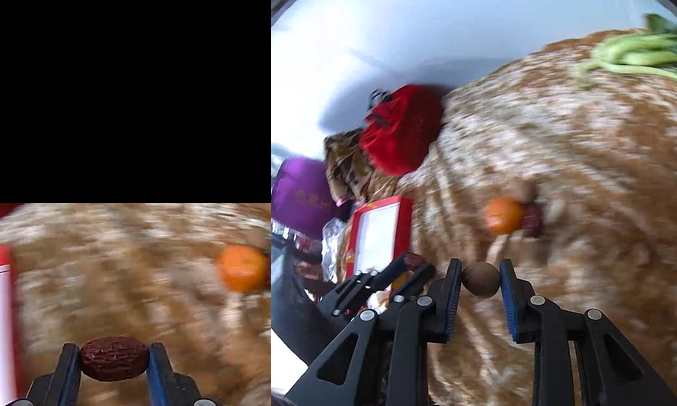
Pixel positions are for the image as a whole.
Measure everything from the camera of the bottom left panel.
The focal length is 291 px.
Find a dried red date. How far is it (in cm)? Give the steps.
Pixel: (111, 358)
Edges: (113, 337), (115, 381)
Size in pixels = √((115 - 113)² + (381 - 337)²) = 44 px
True size ≈ 1.8 cm
Depth = focal length × true size / size in pixels = 291 × 1.8 / 44 = 11.9 cm
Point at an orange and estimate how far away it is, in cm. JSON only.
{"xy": [242, 267], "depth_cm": 18.7}
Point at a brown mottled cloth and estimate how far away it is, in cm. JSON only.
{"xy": [150, 203], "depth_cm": 23.7}
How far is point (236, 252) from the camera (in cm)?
19.4
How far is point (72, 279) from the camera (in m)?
0.20
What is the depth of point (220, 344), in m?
0.18
